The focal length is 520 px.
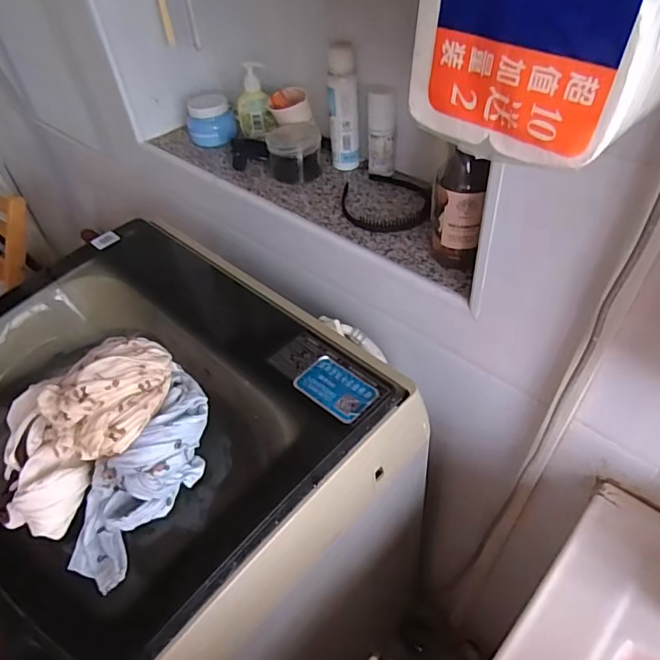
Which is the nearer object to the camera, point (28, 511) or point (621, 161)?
point (621, 161)

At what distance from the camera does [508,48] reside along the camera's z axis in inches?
10.05

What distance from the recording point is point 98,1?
792mm

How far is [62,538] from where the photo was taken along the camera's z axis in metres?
0.476

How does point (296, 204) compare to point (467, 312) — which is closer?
point (467, 312)

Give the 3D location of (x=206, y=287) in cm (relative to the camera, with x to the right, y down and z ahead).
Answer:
(-28.2, -9.7, 118.2)

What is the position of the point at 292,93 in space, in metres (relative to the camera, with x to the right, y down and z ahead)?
(-0.060, -0.380, 0.829)

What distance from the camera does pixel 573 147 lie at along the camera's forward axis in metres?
0.257

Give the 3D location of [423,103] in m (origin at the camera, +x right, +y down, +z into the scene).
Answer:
(0.055, -0.134, 0.306)

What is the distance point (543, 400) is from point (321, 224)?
369 millimetres

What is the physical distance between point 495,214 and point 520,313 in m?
0.116

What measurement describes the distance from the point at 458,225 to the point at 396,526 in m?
0.422

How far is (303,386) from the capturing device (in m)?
0.558

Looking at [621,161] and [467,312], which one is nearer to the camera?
[621,161]

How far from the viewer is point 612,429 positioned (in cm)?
54.6

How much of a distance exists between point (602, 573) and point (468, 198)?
420mm

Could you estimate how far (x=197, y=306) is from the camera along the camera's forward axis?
3.888 ft

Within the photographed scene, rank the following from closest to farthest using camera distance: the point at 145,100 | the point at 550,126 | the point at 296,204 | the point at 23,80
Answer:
the point at 550,126 < the point at 296,204 < the point at 145,100 < the point at 23,80

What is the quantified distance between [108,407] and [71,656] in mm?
210

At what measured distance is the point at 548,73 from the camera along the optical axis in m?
0.249

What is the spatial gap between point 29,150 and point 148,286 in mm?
1043

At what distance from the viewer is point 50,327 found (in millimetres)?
754

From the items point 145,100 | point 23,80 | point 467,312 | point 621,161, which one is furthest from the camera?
point 23,80
